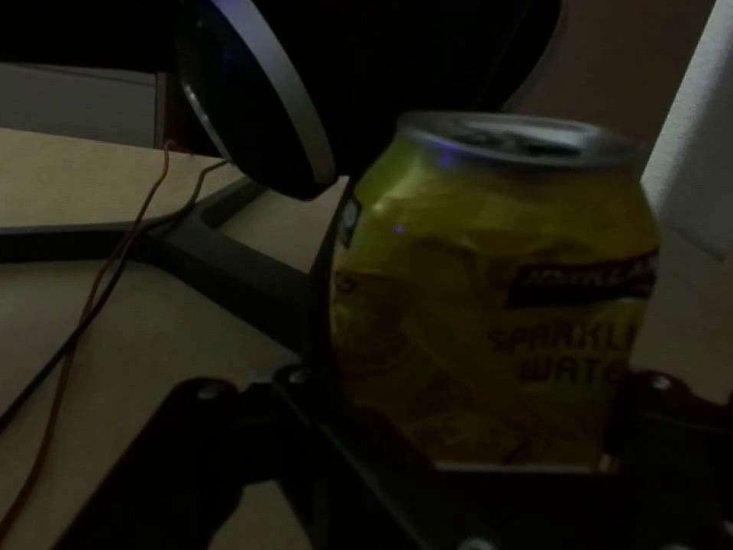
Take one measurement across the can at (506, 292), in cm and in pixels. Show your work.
Physical span: about 6.6 cm
Edge pixels: (332, 275), (644, 307)
Apparent span = sqrt((644 - 332)^2 + (307 - 275)^2) = 314 px
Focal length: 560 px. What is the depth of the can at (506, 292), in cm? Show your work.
Distance from the camera = focal length * physical span / apparent span = 560 * 6.6 / 314 = 11.8 cm
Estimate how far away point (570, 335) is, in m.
0.118
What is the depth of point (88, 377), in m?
0.272
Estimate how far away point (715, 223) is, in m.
0.591
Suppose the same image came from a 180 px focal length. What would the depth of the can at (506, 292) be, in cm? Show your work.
Distance from the camera = focal length * physical span / apparent span = 180 * 6.6 / 314 = 3.8 cm
